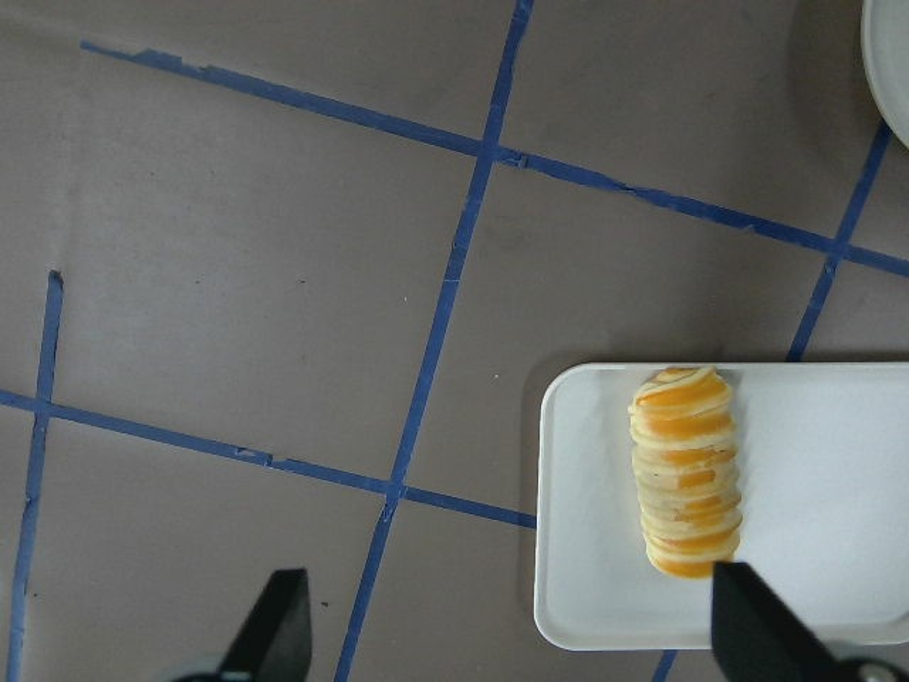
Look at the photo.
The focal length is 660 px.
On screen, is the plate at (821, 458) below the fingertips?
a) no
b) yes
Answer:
a
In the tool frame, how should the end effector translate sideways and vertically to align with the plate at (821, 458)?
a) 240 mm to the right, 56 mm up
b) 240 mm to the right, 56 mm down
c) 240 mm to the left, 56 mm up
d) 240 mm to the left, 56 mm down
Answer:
b
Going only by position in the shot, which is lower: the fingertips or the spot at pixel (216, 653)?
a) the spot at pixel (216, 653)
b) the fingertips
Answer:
a
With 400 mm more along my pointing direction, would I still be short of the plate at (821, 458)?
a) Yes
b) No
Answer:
b
